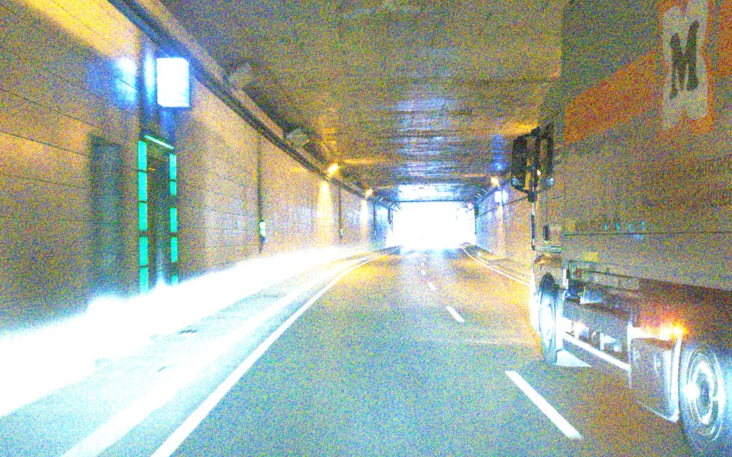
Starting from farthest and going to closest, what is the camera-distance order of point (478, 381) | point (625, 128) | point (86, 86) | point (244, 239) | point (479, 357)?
1. point (244, 239)
2. point (479, 357)
3. point (478, 381)
4. point (86, 86)
5. point (625, 128)

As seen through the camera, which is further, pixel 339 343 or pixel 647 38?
pixel 339 343

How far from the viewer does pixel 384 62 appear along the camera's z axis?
1652 centimetres

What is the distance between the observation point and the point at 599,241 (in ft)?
27.0

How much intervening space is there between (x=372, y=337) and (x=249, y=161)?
24.6 ft

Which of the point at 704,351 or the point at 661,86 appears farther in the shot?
the point at 661,86

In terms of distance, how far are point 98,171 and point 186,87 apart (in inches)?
133

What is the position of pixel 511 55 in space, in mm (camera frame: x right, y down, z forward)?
(2670, -3039, 15928)

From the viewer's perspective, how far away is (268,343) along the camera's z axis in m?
11.9

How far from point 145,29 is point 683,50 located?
22.0ft

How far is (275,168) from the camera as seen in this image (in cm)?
2377

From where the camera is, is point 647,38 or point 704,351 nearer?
point 704,351

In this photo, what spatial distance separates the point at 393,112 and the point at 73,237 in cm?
1621

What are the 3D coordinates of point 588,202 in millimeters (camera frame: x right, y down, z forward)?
(2248, -254, 8724)

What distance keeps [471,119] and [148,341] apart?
16.5m

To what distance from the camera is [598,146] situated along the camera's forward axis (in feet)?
27.3

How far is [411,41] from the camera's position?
1490 centimetres

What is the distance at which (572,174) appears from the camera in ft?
30.0

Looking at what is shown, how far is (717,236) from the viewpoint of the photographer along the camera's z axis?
5591mm

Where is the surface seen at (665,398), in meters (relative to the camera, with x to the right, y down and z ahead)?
(2.28, 1.24, 6.57)

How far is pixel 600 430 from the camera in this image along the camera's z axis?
273 inches

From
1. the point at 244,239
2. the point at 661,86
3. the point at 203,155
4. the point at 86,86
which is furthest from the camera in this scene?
the point at 244,239

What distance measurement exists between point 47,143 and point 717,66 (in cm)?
518
